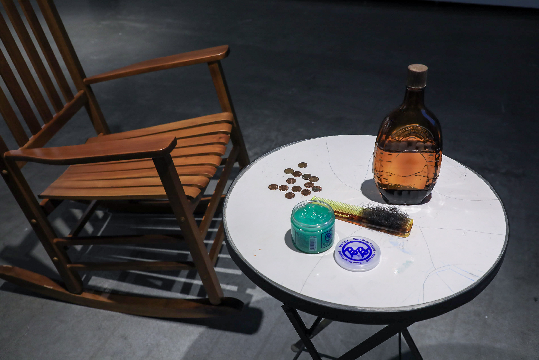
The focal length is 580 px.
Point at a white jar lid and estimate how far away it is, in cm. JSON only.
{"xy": [357, 254], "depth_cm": 111.5}
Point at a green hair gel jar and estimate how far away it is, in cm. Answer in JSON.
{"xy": [312, 227], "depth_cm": 109.7}
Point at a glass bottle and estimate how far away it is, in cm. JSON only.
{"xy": [408, 146], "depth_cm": 115.9}
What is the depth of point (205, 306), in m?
1.572
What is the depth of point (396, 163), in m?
1.187
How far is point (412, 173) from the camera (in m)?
1.187
